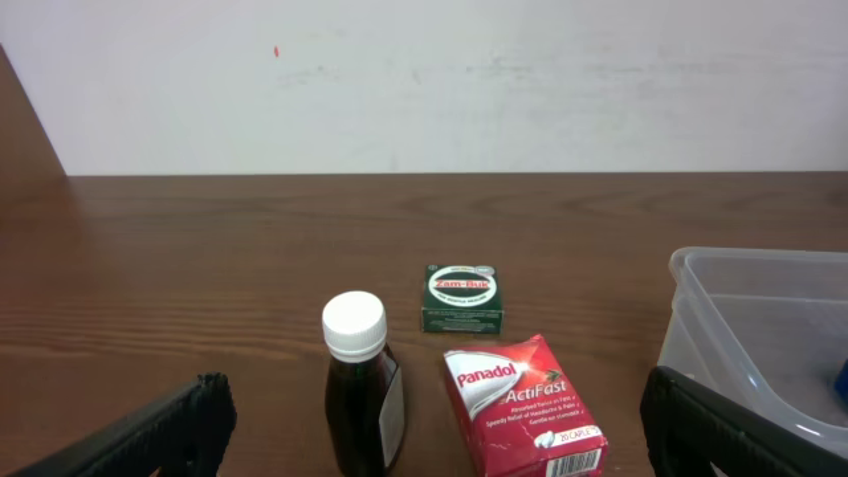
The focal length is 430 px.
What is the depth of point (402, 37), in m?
0.53
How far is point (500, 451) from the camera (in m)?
0.22
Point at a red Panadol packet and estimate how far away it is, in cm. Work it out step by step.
Position in the image: (534, 436)
Edge pixels: (461, 423), (582, 402)
Span in the image = √((582 − 461)² + (423 − 402)²) = 123 px
Actual span ≈ 7.0 cm
Depth = focal length × actual span / span in the image = 430 × 7.0 / 123 = 24.5 cm
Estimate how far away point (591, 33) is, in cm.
51.4
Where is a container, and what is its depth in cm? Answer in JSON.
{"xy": [755, 343], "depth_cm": 28.8}
